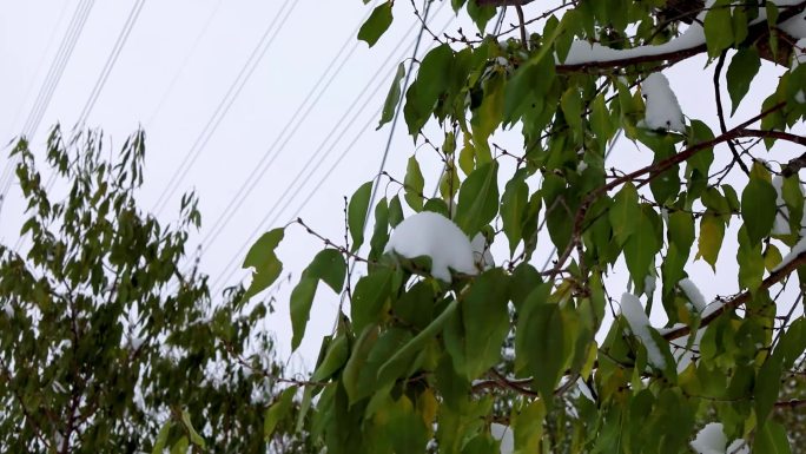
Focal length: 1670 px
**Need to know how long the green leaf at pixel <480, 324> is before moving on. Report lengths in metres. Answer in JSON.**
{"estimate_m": 0.08}

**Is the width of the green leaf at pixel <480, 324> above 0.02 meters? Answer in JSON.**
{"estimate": true}

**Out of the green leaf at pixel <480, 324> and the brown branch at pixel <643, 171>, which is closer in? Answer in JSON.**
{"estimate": "green leaf"}

